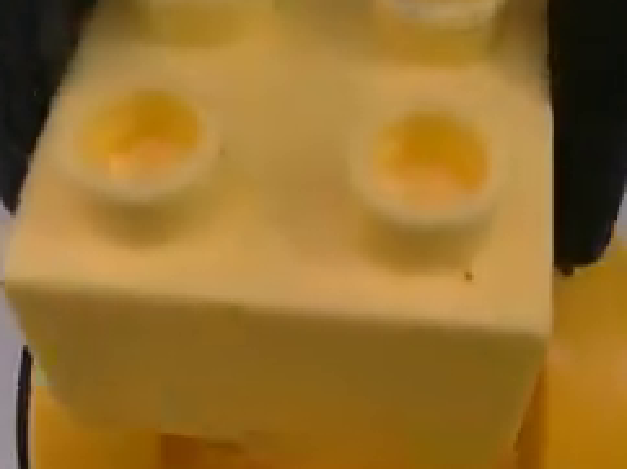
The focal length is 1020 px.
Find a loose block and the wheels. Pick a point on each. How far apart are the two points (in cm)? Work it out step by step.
Loose block: pixel (286, 250), depth ≈ 6.1 cm
Wheels: pixel (615, 418), depth ≈ 7.9 cm
Gap across the image ≈ 2.7 cm
Depth gap = 7.9 - 6.1 = 1.8 cm
Total distance = √(gap across the image² + depth gap²) = √(2.7² + 1.8²) = 3.2 cm
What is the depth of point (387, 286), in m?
0.060
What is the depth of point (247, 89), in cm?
6.7
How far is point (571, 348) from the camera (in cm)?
8.1
